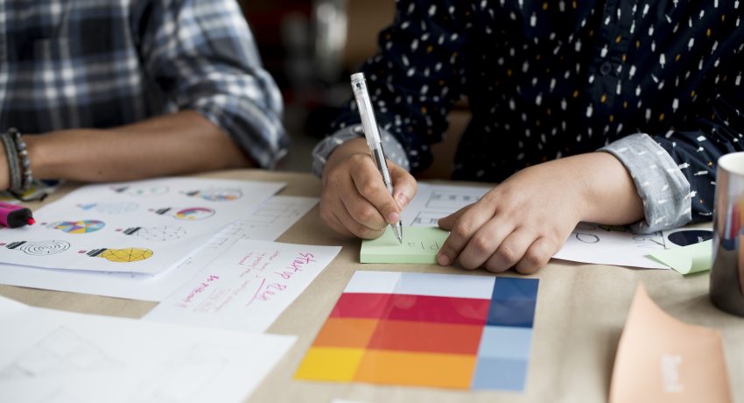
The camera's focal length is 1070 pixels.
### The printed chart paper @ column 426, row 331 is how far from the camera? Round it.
about 0.74 m

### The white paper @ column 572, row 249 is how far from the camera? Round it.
about 0.86 m

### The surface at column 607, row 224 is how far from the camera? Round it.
about 0.91 m

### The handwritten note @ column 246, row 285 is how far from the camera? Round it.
about 0.82 m

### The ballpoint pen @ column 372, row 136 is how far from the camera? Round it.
about 0.88 m

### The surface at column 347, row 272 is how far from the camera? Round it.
about 0.84 m

